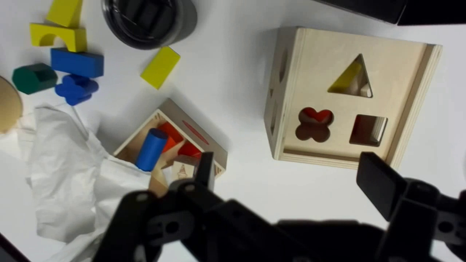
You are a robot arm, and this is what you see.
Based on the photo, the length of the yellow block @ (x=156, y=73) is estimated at 5.9 cm.
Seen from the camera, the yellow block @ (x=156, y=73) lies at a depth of 39.0 cm.
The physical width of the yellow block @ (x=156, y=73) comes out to 3.0 cm.
